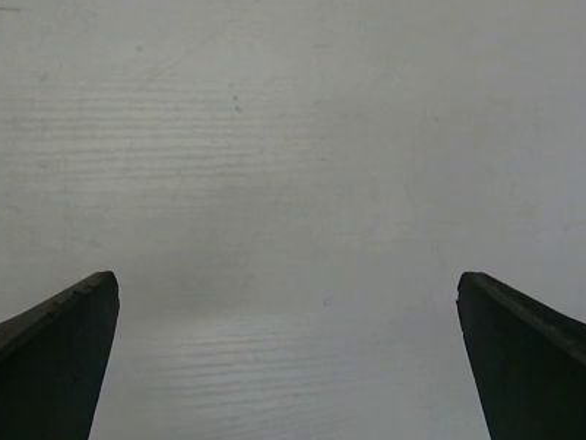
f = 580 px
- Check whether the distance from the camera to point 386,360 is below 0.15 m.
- No
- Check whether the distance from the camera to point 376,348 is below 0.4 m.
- Yes
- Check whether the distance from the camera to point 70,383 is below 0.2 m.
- Yes
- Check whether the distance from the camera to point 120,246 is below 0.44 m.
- Yes
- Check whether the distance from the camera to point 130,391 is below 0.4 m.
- Yes
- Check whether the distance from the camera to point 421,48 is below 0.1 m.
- No
